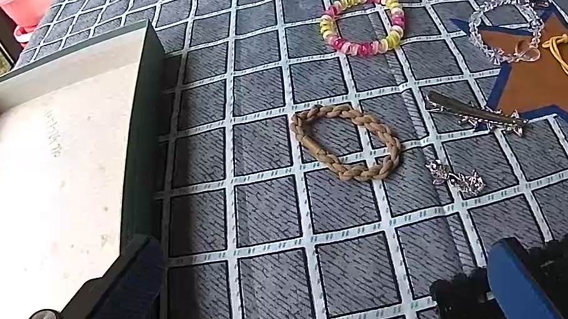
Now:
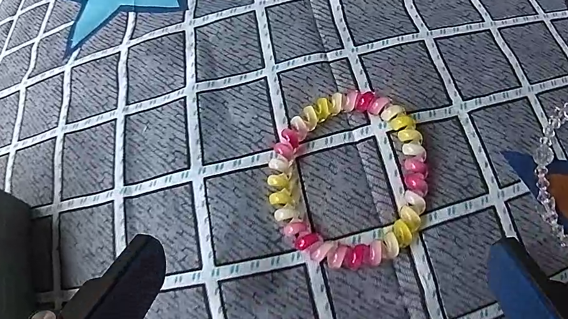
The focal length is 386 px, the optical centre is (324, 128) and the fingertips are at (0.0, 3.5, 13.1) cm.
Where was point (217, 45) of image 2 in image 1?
out of view
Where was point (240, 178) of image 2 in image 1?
[305, 27]
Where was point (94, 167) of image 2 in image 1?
[215, 31]
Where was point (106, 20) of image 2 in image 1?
out of view
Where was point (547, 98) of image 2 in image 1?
[481, 1]
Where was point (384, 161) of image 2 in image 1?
[382, 20]
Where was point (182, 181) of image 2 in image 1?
[272, 30]
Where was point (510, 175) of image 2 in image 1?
[454, 28]
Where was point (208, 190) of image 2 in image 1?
[287, 31]
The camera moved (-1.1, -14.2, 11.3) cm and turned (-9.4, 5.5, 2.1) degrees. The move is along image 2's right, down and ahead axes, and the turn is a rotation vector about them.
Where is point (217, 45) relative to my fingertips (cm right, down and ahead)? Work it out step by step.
Same point in image 1: out of view, so can't triangulate
Depth ~ 18.9 cm
Right of the camera ~ -5.5 cm
Down from the camera ~ -4.2 cm
From the fingertips = (right, down, depth) - fingertips = (-5.5, -4.2, 18.9) - (0.0, 3.5, 13.1) = (-5.5, -7.7, 5.8) cm
Between the fingers? no
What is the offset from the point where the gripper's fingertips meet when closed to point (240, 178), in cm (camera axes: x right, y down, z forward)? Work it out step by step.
Same point in image 1: (305, 27)
Lens distortion: small
Corrected for the turn = (305, 27) rotated by (9.4, -5.5, -2.1) degrees = (260, -44)
Parallax in y = -44 - 178 = -222 px
Pixels from centre = -44 - 128 = -172 px
Depth = (focal length * move down - pixels from centre * move ahead) / parallax = (386 * (-14.2) - (-172) * 11.3) / (-222) = (-5481.2 - (-1943.6)) / (-222) = -3537.6 / (-222) = 15.9 cm
Right of the camera = (x - centre x) * depth / focal length = (240 - 324) * 15.9 / 386 = -3.5 cm
Down from the camera = (y - centre y) * depth / focal length = (178 - 128) * 15.9 / 386 = 2.1 cm
From the fingertips = (right, down, depth) - fingertips = (-3.5, 2.1, 15.9) - (0.0, 3.5, 13.1) = (-3.5, -1.4, 2.8) cm
Between the fingers? no
